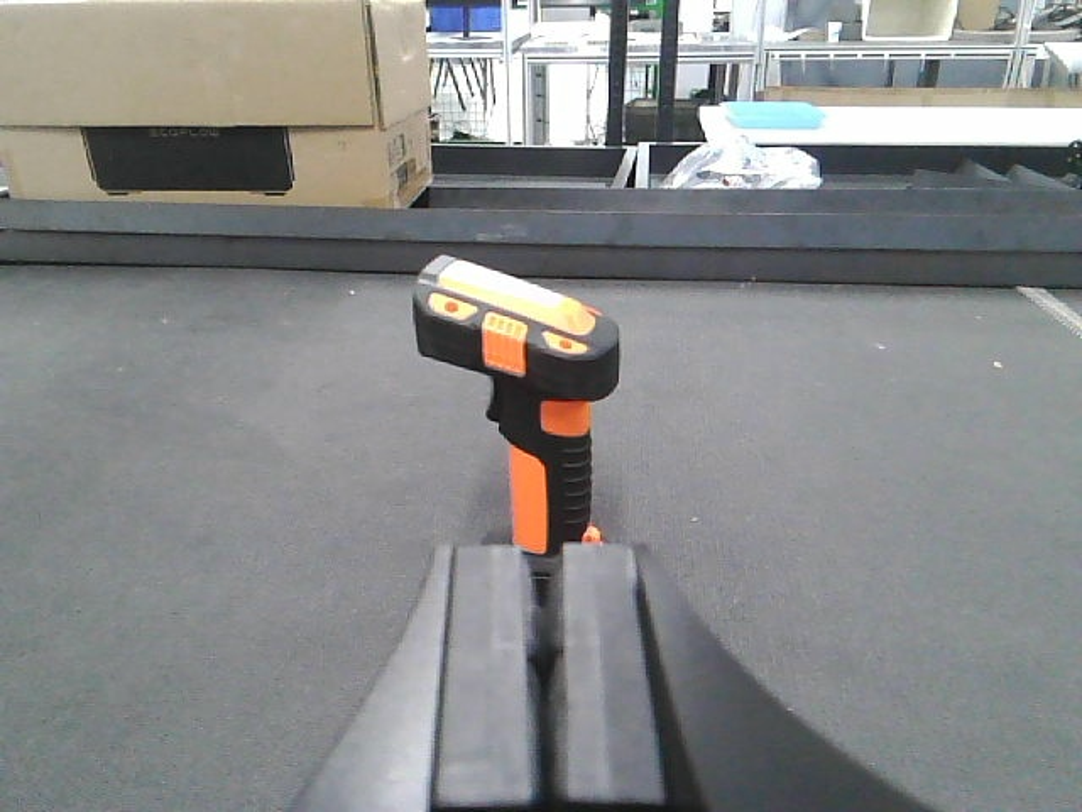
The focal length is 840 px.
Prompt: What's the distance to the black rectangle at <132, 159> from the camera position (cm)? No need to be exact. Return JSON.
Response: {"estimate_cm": 99}

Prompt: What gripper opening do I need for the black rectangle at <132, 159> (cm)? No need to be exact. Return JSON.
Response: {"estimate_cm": 7}

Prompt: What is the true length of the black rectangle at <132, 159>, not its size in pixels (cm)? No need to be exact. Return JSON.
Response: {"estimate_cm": 24}

